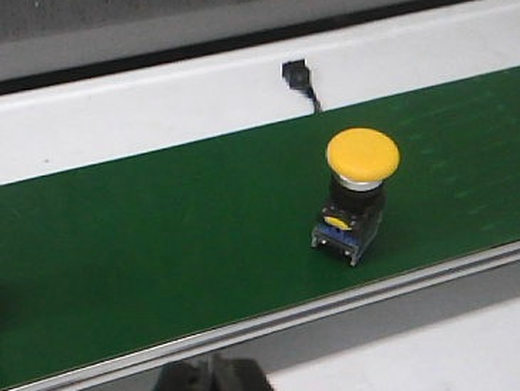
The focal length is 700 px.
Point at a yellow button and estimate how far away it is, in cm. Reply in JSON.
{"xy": [362, 156], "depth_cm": 36.5}
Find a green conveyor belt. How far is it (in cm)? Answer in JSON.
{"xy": [108, 260], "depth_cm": 41.8}
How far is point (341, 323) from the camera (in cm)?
47.2
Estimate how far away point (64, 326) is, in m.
0.389
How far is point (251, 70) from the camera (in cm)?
64.1
